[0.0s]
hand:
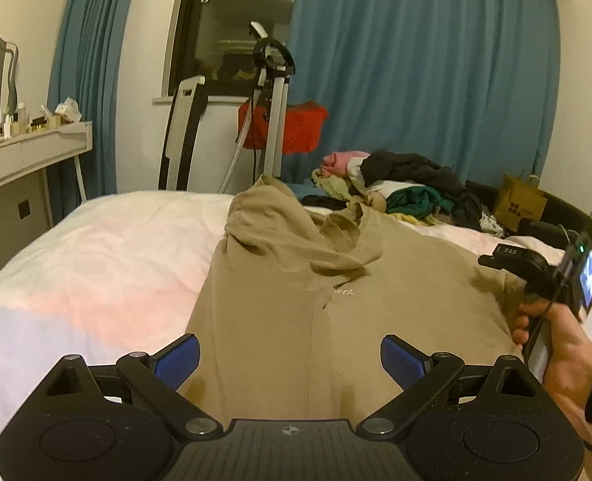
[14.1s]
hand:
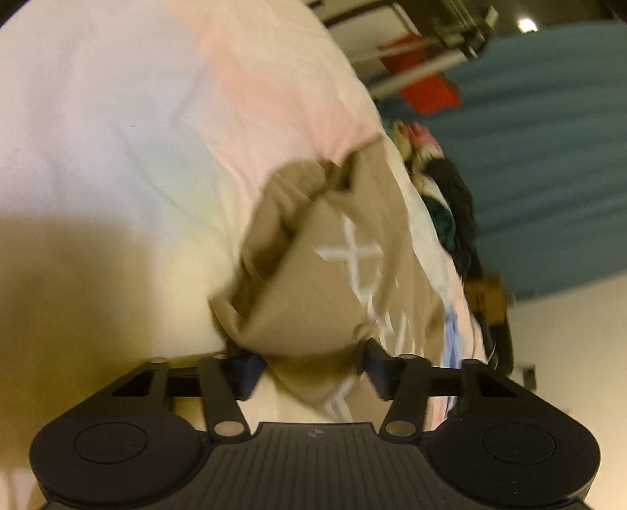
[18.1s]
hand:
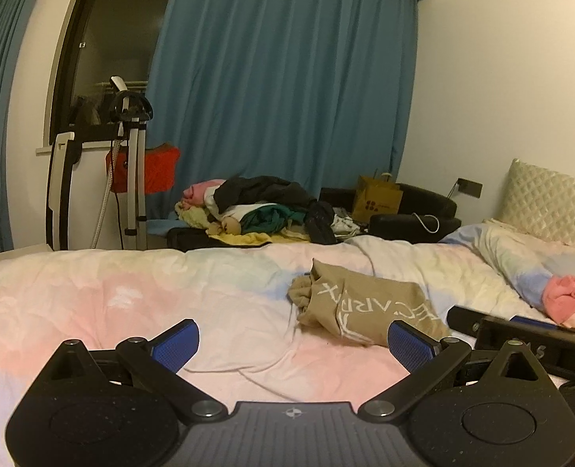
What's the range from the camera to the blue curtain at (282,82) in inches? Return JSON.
{"answer_in": 60.4}
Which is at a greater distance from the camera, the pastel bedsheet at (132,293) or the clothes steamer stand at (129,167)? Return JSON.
{"answer": "clothes steamer stand"}
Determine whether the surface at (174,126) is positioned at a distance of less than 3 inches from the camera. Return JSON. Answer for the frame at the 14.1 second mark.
{"answer": false}
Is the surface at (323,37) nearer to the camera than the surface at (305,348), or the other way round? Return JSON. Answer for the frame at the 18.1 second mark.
{"answer": "surface at (305,348)"}
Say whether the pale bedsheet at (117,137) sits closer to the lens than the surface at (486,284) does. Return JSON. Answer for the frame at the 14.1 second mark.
{"answer": true}
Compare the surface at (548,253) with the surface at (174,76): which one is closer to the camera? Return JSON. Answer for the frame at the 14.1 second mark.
{"answer": "surface at (174,76)"}
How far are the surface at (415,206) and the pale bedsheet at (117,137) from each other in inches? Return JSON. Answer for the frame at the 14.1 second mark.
{"answer_in": 20.5}
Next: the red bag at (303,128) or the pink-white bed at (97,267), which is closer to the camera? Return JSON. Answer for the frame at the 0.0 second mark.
{"answer": "pink-white bed"}
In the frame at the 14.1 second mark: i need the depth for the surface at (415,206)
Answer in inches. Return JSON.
{"answer_in": 21.1}
